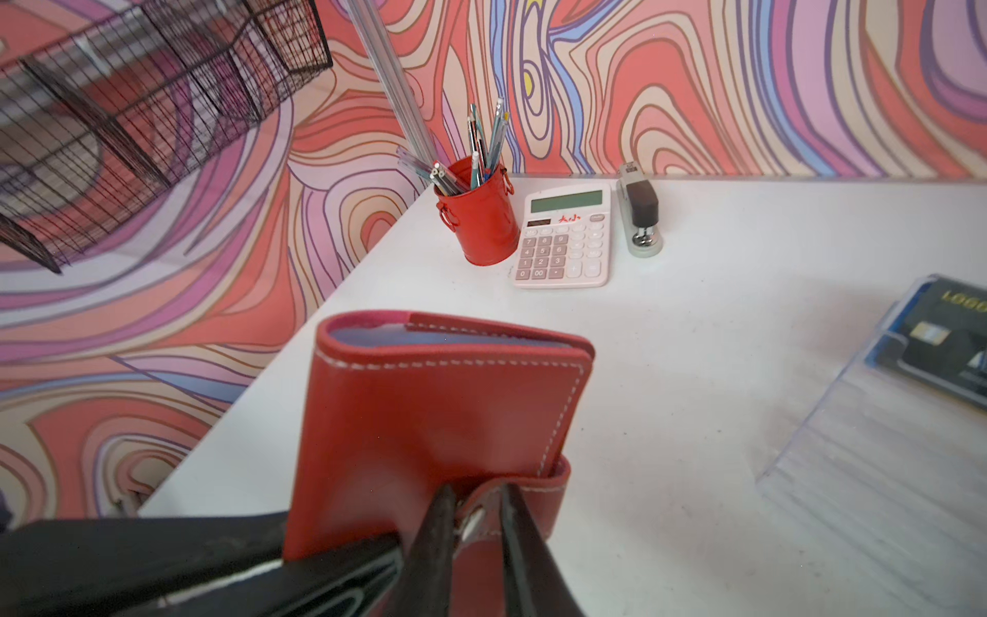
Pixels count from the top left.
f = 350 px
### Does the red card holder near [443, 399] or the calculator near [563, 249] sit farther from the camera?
calculator

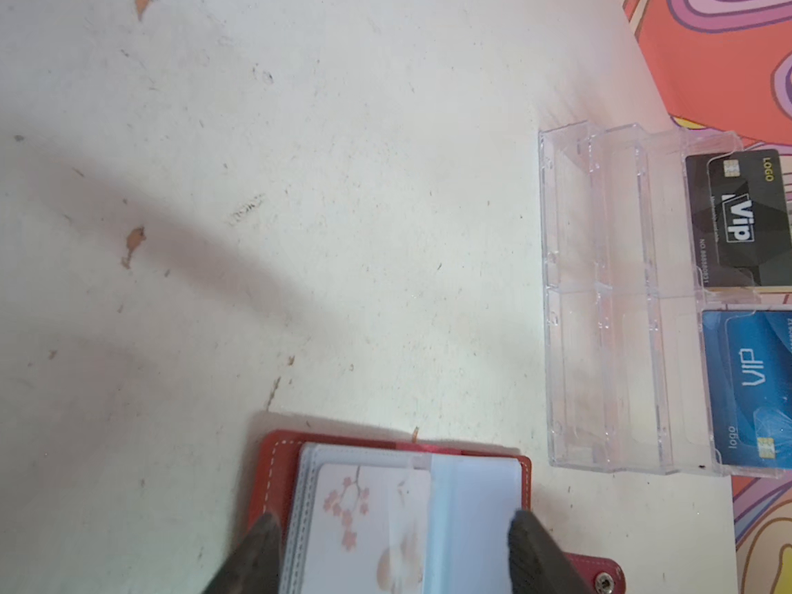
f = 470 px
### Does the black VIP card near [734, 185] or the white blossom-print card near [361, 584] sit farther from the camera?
black VIP card

